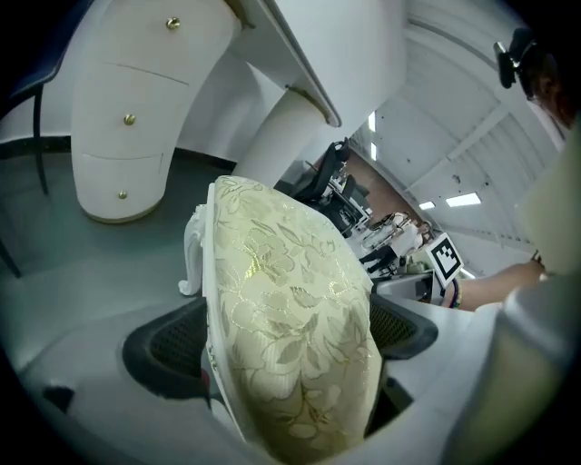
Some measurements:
Quick one: depth of the spot at column 196, row 174?
75.3 cm
How far away from the viewer does the spot at column 177, row 209 sit?
51.7 cm
Nearer to camera: the spot at column 207, row 141, or the spot at column 374, row 187?
the spot at column 207, row 141
How far does the spot at column 298, row 140 lie from the point of view of this shot?
67.6 cm
Is the spot at column 192, row 172 more remote from the camera than the spot at column 189, row 216?
yes
